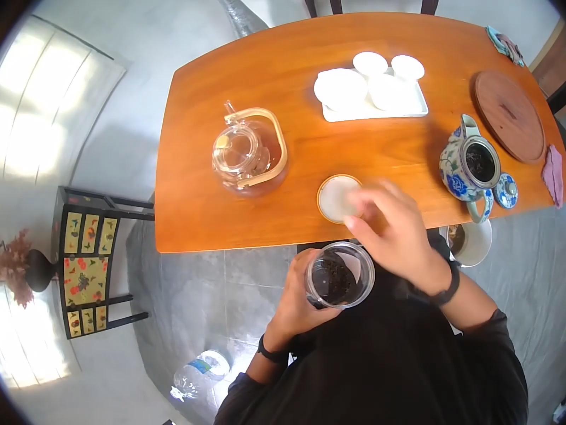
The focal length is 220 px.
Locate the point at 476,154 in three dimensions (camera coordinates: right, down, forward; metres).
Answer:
(0.320, -0.101, 0.245)

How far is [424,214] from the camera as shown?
318 millimetres

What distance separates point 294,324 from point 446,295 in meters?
0.224

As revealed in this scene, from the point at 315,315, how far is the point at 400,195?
0.208 meters

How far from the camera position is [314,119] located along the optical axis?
15.43 inches

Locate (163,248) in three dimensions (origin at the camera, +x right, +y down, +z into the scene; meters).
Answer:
(-0.299, 0.088, 0.477)

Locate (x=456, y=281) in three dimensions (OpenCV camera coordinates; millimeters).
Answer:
(223, 88, 204)

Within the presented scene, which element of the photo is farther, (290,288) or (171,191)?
(171,191)

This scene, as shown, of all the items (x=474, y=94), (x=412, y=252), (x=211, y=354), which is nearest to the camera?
(x=412, y=252)

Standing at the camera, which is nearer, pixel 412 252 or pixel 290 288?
pixel 412 252

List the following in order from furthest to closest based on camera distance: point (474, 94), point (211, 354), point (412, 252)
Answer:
point (211, 354) → point (474, 94) → point (412, 252)

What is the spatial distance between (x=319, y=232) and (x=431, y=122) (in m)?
0.310

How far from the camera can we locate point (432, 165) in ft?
1.044

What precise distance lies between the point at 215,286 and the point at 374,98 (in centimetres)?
126.7

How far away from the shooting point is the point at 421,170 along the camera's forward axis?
325 mm

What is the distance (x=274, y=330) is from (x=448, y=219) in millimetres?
356

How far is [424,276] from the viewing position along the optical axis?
0.681 feet

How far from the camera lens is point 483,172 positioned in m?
0.237

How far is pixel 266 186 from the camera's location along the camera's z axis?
401mm

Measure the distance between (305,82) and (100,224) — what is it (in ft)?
3.999

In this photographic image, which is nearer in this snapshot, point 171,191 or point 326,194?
point 326,194

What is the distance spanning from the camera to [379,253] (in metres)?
0.216

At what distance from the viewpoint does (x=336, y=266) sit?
371mm
